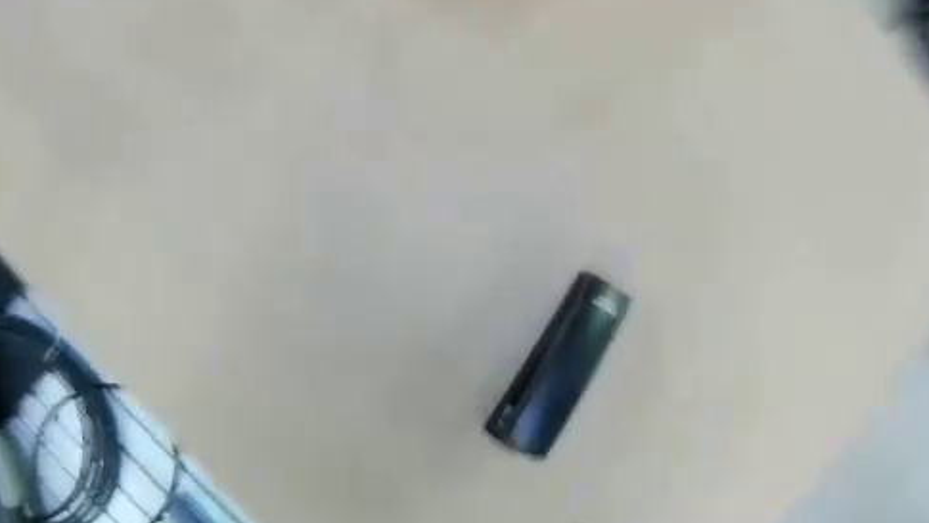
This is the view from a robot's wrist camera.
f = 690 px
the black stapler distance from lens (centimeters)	39.2
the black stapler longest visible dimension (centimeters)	11.4
